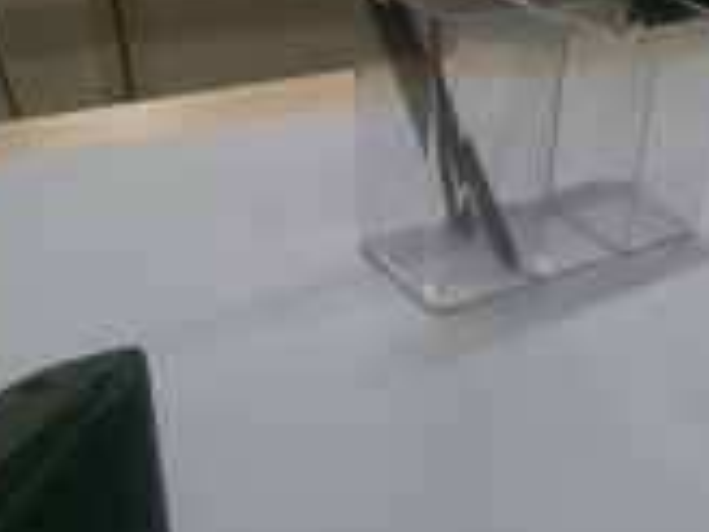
Question: does point (36, 23) sit further than 90 cm away from the lens
(yes/no)
Answer: yes

Question: Along the viewing direction, how far away is point (624, 114)? Tell me briefly.
Answer: From the viewpoint of this photo, point (624, 114) is 31.0 cm away.

Question: What's the camera's distance to point (239, 58)? Tell me briefly.
Answer: The z-distance from the camera to point (239, 58) is 164.4 cm.

Question: Can you tell how far point (382, 97) is from the camera? Tell me briefly.
Answer: In camera coordinates, point (382, 97) has a depth of 30.7 cm.

